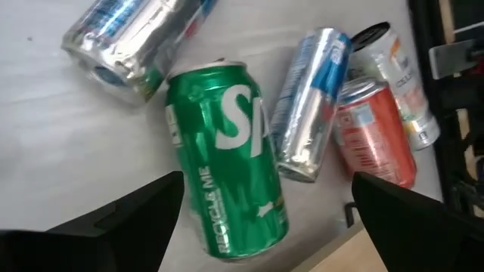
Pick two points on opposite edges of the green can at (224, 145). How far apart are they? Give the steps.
Physical span ≈ 11.2 cm
Edges: (202, 67), (255, 254)
Apparent span = √((255 − 202)² + (254 − 67)²) = 194 px
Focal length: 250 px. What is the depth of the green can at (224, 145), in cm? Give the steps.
Depth = focal length × physical span / apparent span = 250 × 11.2 / 194 = 14.4 cm
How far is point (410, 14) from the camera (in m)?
0.376
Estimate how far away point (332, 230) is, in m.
0.273
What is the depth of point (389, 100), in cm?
22.4
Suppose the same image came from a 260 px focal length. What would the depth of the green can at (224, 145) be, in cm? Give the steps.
Depth = focal length × physical span / apparent span = 260 × 11.2 / 194 = 15.0 cm
